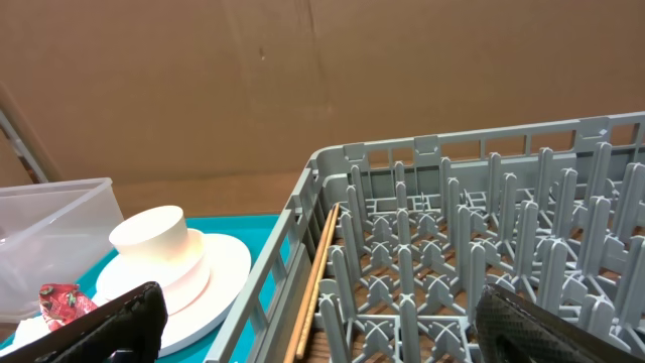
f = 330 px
Measured along the approach axis, the fingertips are short of the red wrapper by 178 millimetres.
In the photo, the red wrapper is found to the left of the gripper.
As shown by the wrist cam, the gripper reaches the red wrapper in aim by moving down.
The grey dish rack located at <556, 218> is located 347 millimetres from the end effector's fingertips.
The axial distance from the jaws to the thin wooden stick located at <330, 223> is 296 millimetres.
